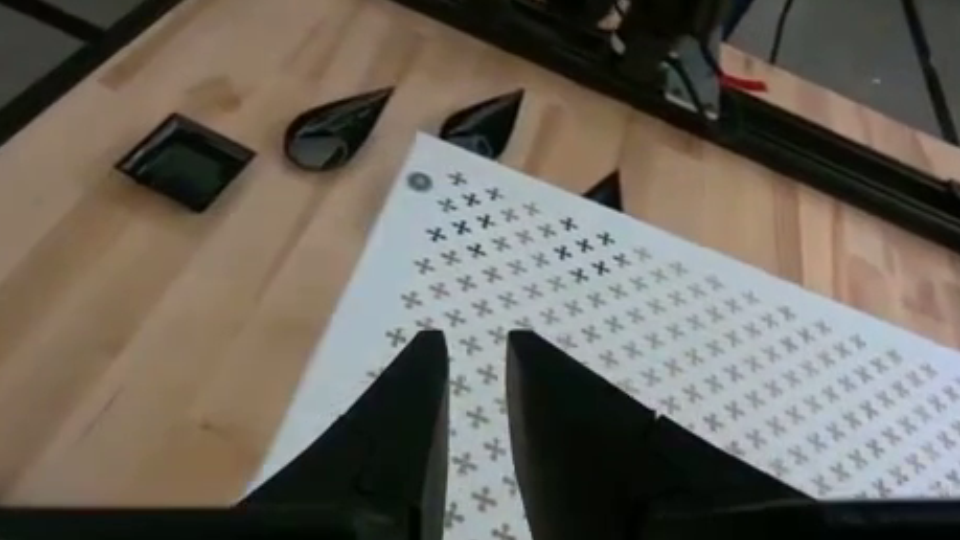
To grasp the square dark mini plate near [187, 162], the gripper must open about 60 mm.
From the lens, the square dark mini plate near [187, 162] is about 427 mm away.
